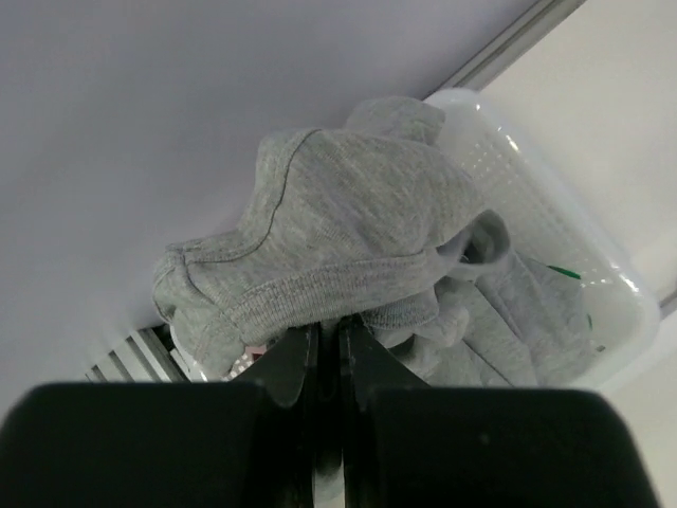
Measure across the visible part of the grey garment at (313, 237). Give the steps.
Actual size ≈ 5.6 cm
Edge pixels: (278, 135), (341, 316)
Size in the image = √((341 - 278)² + (316 - 135)²) = 192 px
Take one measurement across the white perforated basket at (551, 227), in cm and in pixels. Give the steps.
Actual size ≈ 25.6 cm
Edge pixels: (474, 92), (626, 364)
Size in the image = √((626 - 474)² + (364 - 92)²) = 312 px
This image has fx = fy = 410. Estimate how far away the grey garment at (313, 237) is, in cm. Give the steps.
Distance = focal length × actual size / size in the image = 410 × 5.6 / 192 = 12.0 cm
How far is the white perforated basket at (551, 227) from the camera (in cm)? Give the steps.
Distance = focal length × actual size / size in the image = 410 × 25.6 / 312 = 33.6 cm
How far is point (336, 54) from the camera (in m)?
0.291
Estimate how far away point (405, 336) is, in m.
0.136
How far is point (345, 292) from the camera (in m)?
0.113
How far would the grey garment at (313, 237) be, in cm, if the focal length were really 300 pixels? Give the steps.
Distance = focal length × actual size / size in the image = 300 × 5.6 / 192 = 8.8 cm
